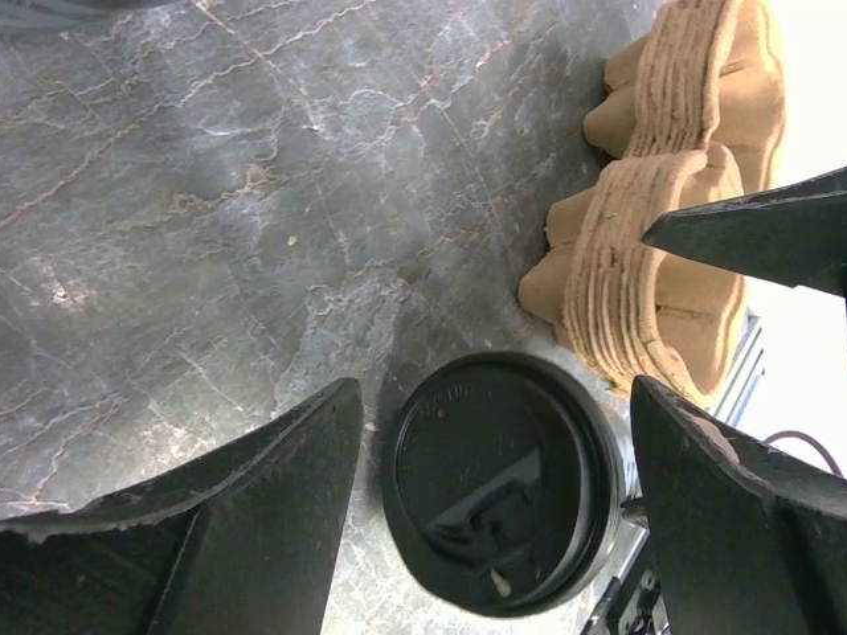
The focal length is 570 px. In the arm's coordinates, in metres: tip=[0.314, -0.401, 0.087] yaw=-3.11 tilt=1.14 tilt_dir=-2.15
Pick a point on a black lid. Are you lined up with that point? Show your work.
Black lid: at (498, 496)
Spot straight below the gripper: (322, 368)
Gap right in the picture ≈ 0.027 m
Gap up in the picture ≈ -0.041 m
Picture right, in the arm's axes = (cos(yaw), sin(yaw)) = (cos(-3.11), sin(-3.11)) = (-1.000, -0.032)
Picture up, in the arm's axes = (-sin(yaw), cos(yaw)) = (0.032, -1.000)
Move = gap right · picture right + gap up · picture up = 0.027 · (-1.000, -0.032) + (-0.041) · (0.032, -1.000) = (-0.028, 0.040) m
Goal = tip + move = (0.314, -0.401) + (-0.028, 0.040) = (0.286, -0.361) m
Distance to move = √((-0.028)² + 0.040²) = 0.049 m
Lined up (within 0.02 m)? 0.049 ≥ 0.02, so no
